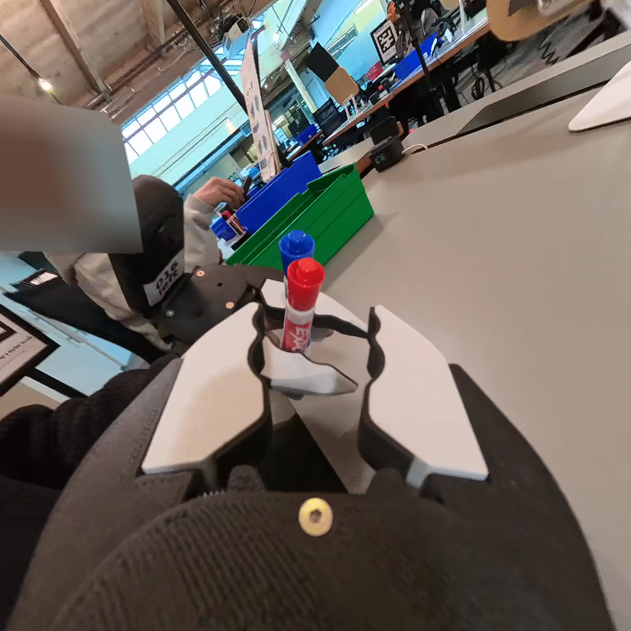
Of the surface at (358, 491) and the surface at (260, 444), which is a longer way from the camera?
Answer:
the surface at (358, 491)
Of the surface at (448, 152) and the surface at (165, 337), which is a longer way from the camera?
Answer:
the surface at (448, 152)
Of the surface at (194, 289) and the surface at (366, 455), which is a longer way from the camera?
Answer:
the surface at (194, 289)
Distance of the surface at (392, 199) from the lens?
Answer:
56.6cm
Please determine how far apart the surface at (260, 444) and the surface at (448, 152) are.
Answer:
66.2cm
